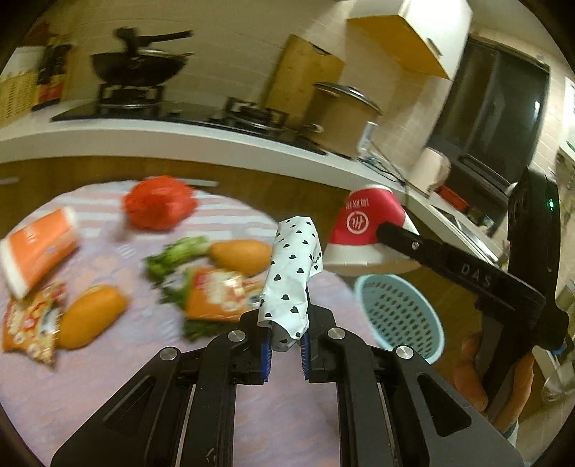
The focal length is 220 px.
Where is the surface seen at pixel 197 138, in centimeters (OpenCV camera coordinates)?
(-15.9, -17.5, 33.6)

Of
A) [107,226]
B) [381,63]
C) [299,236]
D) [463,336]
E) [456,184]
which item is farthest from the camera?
[456,184]

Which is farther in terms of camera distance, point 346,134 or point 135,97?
point 346,134

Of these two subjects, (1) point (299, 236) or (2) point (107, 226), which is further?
(2) point (107, 226)

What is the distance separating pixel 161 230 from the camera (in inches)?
10.63

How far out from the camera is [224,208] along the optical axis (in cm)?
37.1

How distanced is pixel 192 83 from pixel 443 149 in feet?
4.741

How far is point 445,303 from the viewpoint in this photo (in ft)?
1.947

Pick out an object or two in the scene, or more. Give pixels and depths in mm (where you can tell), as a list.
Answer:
- crumpled white heart-print wrapper [291,273]: 101 mm
- small green light [550,205]

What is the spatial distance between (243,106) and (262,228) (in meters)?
0.479

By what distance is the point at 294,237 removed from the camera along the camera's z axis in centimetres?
11.8

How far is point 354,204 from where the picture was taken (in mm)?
192

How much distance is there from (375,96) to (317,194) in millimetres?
947

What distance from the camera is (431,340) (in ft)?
1.351

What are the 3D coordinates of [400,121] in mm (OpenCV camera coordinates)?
(661, -687, 1043)

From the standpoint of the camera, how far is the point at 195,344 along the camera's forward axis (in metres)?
0.183

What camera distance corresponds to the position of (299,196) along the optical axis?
0.543m

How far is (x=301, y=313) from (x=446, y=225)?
73.7cm
